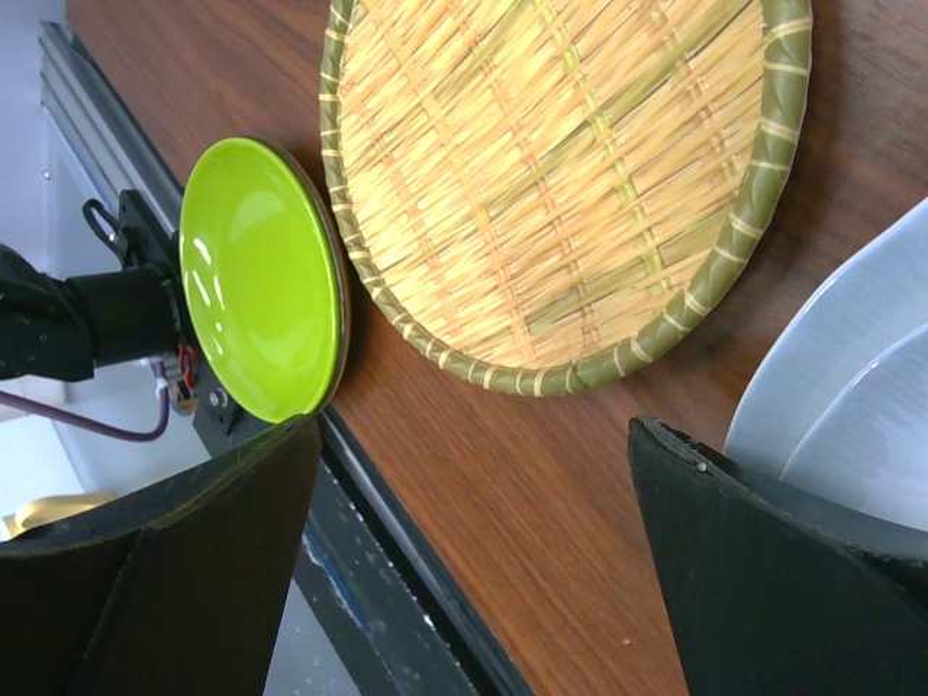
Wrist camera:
Question: To shove the white plate @ (872, 303) toward the middle of the image, which side of it do you press on, right or left?
Answer: Right.

Question: Is the lime green plate @ (263, 267) closer to the image's left edge than to its right edge?
Answer: Yes.

